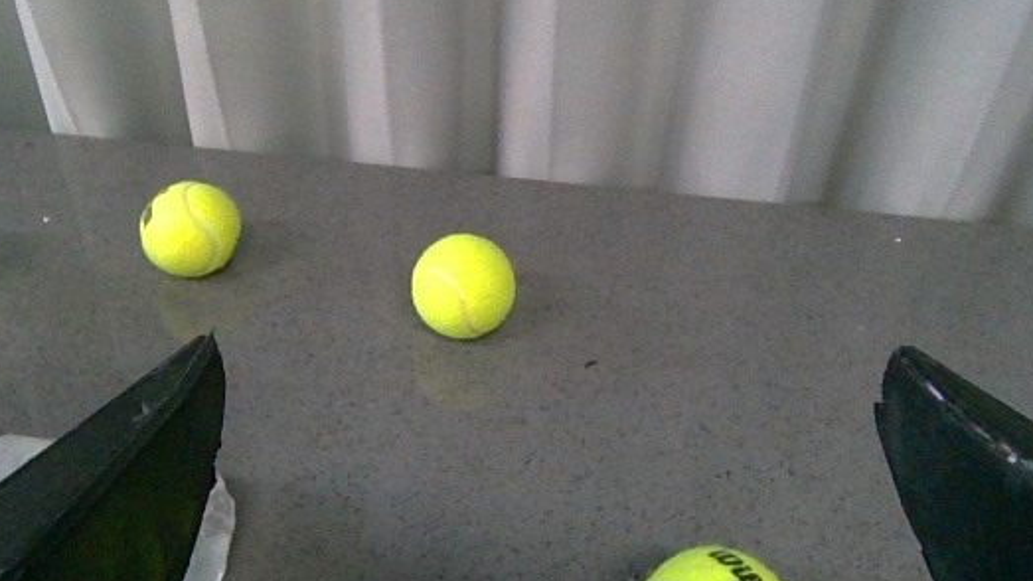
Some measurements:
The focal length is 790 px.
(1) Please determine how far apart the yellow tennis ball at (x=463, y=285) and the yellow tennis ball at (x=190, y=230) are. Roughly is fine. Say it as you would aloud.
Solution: eight inches
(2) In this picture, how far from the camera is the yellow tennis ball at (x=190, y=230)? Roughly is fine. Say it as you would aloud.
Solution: twenty-one inches
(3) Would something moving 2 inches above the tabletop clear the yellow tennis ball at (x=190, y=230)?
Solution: nope
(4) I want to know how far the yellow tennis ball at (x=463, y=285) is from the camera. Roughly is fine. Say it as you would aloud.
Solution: nineteen inches
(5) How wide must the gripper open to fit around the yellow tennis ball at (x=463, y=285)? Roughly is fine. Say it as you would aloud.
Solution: three inches
